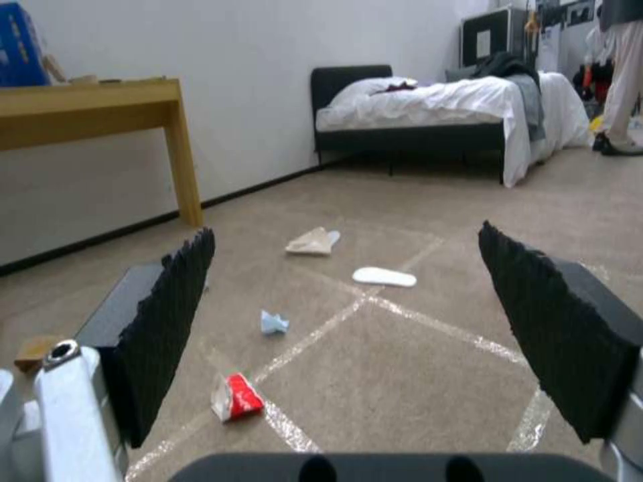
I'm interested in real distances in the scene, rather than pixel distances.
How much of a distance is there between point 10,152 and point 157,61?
1.02 metres

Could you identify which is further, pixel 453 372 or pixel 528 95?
pixel 528 95

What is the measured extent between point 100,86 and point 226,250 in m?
1.03

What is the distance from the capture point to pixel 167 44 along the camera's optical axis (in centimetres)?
251.4

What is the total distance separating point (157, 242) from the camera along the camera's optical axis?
85.69 inches

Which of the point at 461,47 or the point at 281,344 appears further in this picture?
the point at 461,47

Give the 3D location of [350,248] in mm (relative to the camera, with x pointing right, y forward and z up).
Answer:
(141, 1677, -32)

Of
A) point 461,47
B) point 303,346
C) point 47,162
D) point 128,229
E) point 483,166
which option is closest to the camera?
point 303,346

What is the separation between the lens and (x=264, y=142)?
10.424 feet

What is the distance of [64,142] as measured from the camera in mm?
2128

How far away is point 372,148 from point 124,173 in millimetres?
2110

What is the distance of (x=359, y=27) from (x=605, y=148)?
2667mm

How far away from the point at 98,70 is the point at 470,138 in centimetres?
268.4

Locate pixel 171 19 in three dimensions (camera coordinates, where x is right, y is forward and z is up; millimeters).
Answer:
(-1179, 2518, 1287)

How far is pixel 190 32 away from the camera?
2.62m

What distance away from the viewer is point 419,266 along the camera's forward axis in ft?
4.61

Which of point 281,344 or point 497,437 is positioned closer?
point 497,437

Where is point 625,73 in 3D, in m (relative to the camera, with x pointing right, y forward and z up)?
(2.299, 2.487, 0.947)

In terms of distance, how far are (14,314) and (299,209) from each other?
1.63 m

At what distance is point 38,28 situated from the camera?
2.00 m

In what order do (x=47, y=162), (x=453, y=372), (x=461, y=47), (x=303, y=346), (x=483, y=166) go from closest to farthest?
(x=453, y=372), (x=303, y=346), (x=47, y=162), (x=483, y=166), (x=461, y=47)

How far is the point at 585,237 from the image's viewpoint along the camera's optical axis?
144.7cm

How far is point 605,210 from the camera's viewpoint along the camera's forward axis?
5.545ft
